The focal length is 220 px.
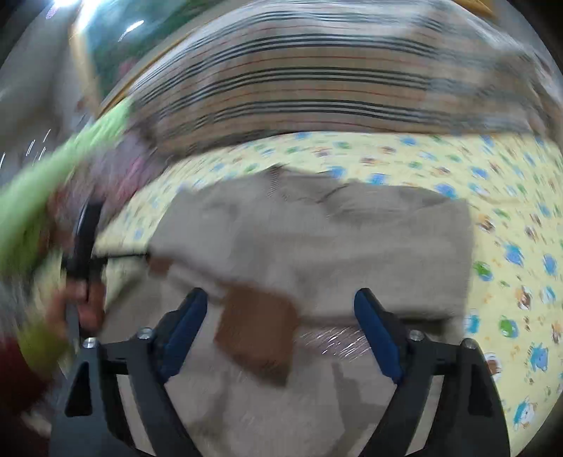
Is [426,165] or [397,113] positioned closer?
[426,165]

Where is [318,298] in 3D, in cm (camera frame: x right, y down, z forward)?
(4.1, 6.8, 21.4)

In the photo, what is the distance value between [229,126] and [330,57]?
31.0 cm

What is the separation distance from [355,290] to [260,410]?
150mm

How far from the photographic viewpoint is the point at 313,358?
16.7 centimetres

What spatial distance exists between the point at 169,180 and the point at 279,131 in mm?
335

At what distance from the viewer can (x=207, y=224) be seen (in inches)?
13.59

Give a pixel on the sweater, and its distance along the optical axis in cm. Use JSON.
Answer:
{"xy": [317, 239], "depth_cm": 27.6}

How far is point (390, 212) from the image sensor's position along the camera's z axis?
0.847ft

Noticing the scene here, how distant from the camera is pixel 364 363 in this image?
14.5cm

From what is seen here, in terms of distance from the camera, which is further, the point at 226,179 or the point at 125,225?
the point at 125,225

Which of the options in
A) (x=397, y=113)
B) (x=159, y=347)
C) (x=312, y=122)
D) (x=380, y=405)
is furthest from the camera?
(x=312, y=122)

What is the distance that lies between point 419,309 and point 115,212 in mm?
743

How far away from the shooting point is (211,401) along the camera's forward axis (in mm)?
153

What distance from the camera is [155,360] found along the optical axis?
61 mm

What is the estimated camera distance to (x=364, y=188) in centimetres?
30.7

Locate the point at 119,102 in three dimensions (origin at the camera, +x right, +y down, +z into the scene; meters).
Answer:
(-0.896, -0.731, 0.800)

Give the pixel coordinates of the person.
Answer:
[46,197]

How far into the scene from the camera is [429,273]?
17.5 centimetres
